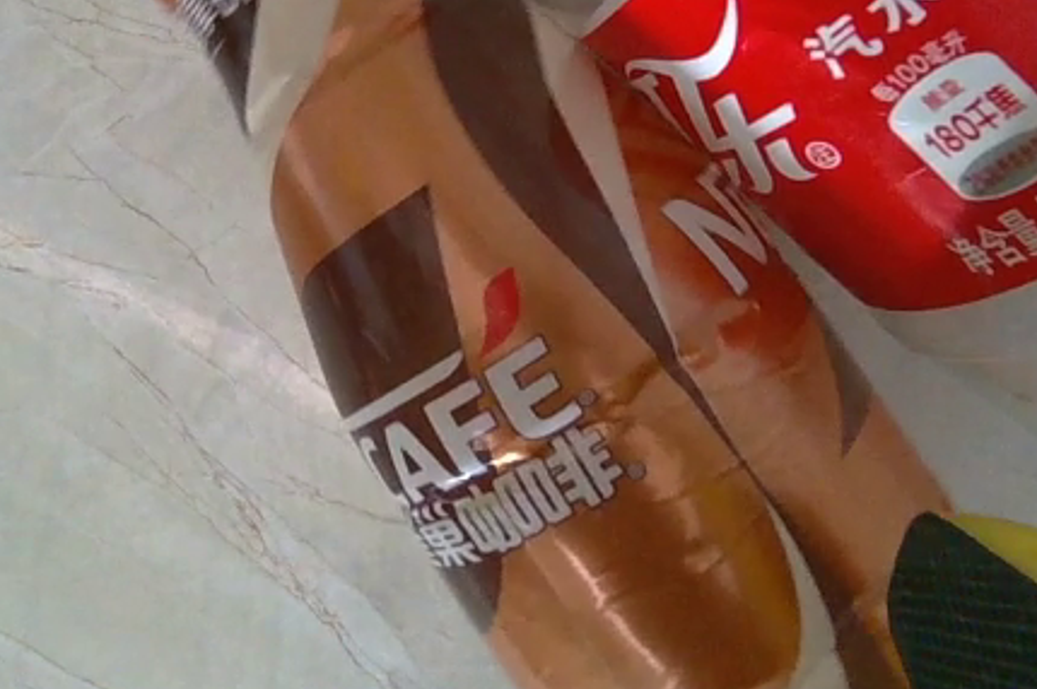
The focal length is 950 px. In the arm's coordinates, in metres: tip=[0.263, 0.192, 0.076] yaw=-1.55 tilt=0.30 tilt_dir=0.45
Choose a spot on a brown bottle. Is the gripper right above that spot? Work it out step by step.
Brown bottle: pixel (664, 492)
Spot straight below the gripper: (435, 512)
Error right in the picture ~ 0.024 m
Error up in the picture ~ 0.004 m
Picture right, in the arm's axes = (cos(yaw), sin(yaw)) = (cos(-1.55), sin(-1.55)) = (0.021, -1.000)
Picture up, in the arm's axes = (-sin(yaw), cos(yaw)) = (1.000, 0.021)
Move = error right * picture right + error up * picture up = 0.024 * (0.021, -1.000) + 0.004 * (1.000, 0.021) = (0.005, -0.024) m
Goal = tip + move = (0.263, 0.192) + (0.005, -0.024) = (0.268, 0.168) m
Length of the move = sqrt(0.005**2 + (-0.024)**2) = 0.025 m
Lined up (within 0.02 m)? 0.025 >= 0.02, so no
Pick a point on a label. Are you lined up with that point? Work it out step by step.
Label: pixel (920, 42)
Spot straight below the gripper: (435, 512)
Error right in the picture ~ 0.043 m
Error up in the picture ~ 0.051 m
Picture right, in the arm's axes = (cos(yaw), sin(yaw)) = (cos(-1.55), sin(-1.55)) = (0.021, -1.000)
Picture up, in the arm's axes = (-sin(yaw), cos(yaw)) = (1.000, 0.021)
Move = error right * picture right + error up * picture up = 0.043 * (0.021, -1.000) + 0.051 * (1.000, 0.021) = (0.052, -0.042) m
Goal = tip + move = (0.263, 0.192) + (0.052, -0.042) = (0.315, 0.150) m
Length of the move = sqrt(0.052**2 + (-0.042)**2) = 0.067 m
Lined up (within 0.02 m)? 0.067 >= 0.02, so no
